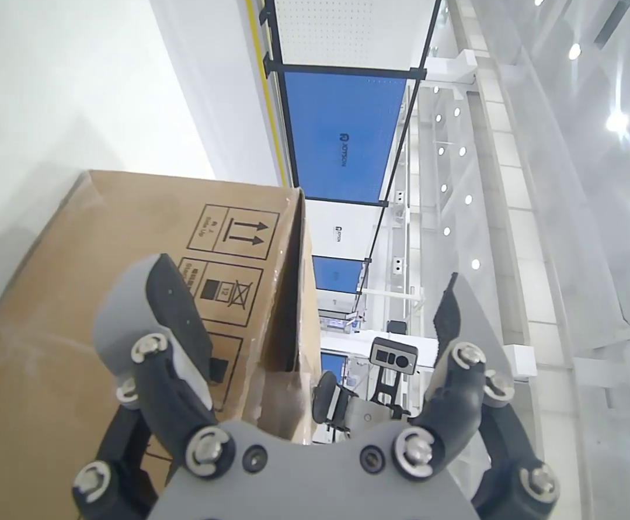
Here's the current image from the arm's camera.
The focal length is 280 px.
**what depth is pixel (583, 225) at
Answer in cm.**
Approx. 399.6 centimetres.

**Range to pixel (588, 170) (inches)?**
Approx. 152.4 inches.

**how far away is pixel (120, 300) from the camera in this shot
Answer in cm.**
Approx. 8.6 centimetres.

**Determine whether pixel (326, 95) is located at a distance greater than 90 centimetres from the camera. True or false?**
True.

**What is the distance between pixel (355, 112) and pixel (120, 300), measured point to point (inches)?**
Approx. 101.5 inches.

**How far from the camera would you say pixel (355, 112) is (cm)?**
Approx. 231.1 centimetres.

